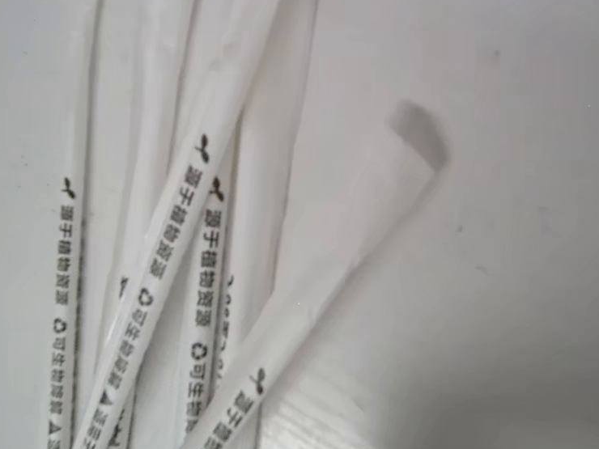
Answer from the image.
Q1. please estimate depth for the surface at 572,448
A1. approx. 0.101 m

Q2. Which of these two is further from the camera: the surface at 92,103, the surface at 483,446?
A2. the surface at 92,103

Q3. From this vantage point, how far off is the good dozen straws at 167,244?
A3. approx. 0.130 m

Q4. From the camera, how far is the surface at 501,209?
A4. approx. 0.103 m

Q5. Measure how far the good dozen straws at 167,244 and the surface at 252,260 are from each other.
A5. approx. 0.022 m

Q6. Distance between the surface at 501,209 and the surface at 233,435 please
A6. approx. 0.077 m

